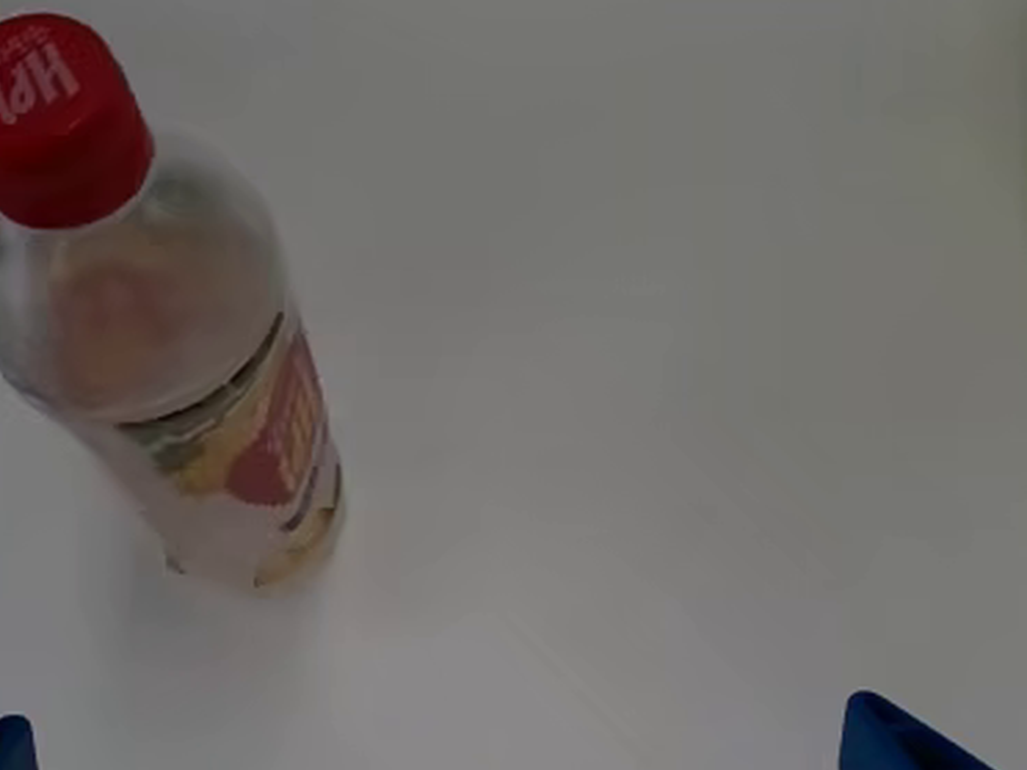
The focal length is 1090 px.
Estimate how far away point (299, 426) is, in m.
0.281
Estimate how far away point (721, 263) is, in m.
0.402
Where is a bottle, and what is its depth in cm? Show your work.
Position in the image: (155, 343)
Opposite edges: (32, 402), (253, 202)
Span in the image = sqrt((253 - 32)^2 + (402 - 202)^2) = 298 px
True span: about 6.1 cm
Depth = focal length * true span / span in the image = 1090 * 6.1 / 298 = 22.3 cm
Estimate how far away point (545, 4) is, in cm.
45.3
